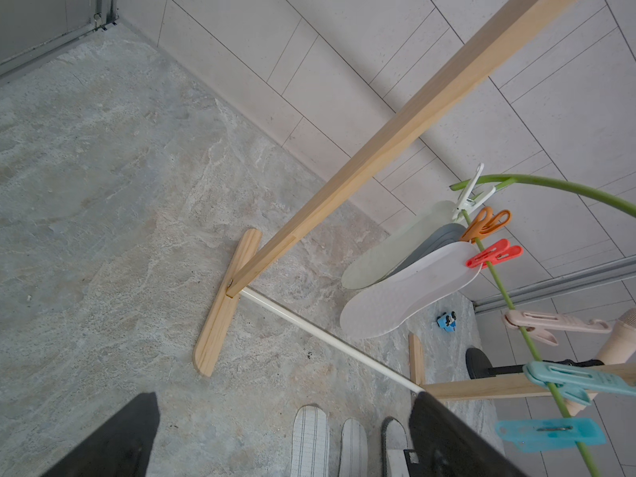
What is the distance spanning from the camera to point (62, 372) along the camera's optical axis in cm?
22.0

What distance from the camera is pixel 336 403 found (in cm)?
40.8

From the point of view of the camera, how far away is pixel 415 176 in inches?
25.51

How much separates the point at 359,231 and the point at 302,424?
401 millimetres

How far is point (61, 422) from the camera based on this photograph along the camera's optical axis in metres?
0.21

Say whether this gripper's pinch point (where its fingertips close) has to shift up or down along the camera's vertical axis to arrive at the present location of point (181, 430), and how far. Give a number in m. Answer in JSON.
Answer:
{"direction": "down", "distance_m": 0.141}

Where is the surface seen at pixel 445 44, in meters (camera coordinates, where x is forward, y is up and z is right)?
(0.476, 0.293, 0.202)

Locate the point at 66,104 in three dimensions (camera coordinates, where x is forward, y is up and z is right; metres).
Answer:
(0.326, 0.171, -0.342)

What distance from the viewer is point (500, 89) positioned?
515 mm

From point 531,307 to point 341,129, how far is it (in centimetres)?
73.0

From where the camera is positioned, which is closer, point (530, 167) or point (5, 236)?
point (5, 236)

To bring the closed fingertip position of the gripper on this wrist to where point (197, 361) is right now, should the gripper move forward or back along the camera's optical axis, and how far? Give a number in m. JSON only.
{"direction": "forward", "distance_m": 0.202}

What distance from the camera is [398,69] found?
50.6 cm

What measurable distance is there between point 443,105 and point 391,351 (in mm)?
471

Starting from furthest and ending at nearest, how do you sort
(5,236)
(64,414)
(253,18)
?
(253,18), (5,236), (64,414)

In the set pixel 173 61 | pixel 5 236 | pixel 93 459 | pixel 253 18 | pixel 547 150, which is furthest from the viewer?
pixel 547 150

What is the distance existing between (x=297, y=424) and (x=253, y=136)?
0.49 meters

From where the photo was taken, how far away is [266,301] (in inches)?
14.87

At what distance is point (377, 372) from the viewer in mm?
492

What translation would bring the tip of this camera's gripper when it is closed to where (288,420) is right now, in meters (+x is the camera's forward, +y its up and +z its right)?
(0.255, -0.175, -0.029)

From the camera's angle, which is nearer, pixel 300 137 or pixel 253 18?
pixel 253 18

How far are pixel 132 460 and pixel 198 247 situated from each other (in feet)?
1.06

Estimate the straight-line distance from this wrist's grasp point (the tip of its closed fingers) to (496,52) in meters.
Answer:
0.18

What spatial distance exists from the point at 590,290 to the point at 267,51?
93.5 centimetres

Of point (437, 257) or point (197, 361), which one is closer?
point (197, 361)

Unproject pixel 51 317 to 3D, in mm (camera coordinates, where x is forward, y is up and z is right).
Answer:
(230, -74, -266)

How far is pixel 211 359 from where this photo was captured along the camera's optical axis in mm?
304
